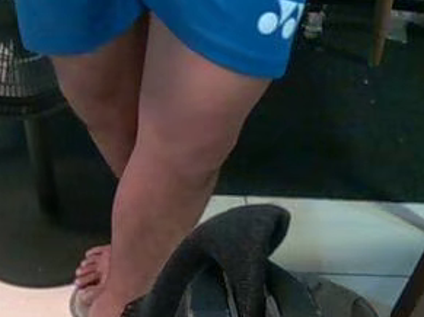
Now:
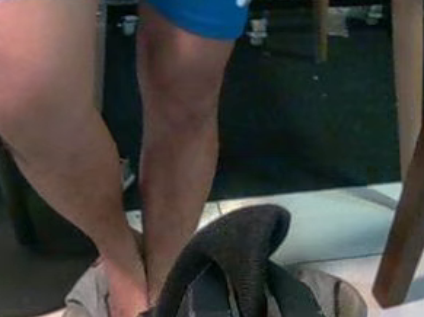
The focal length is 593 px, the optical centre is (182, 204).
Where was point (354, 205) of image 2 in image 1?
[386, 222]
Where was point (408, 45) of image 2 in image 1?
out of view
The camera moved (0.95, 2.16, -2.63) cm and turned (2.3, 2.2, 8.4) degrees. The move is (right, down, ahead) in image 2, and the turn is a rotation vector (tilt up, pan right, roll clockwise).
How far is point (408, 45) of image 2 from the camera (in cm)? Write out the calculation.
Match in image 1: out of view, so can't triangulate
Estimated depth ≈ 92.4 cm
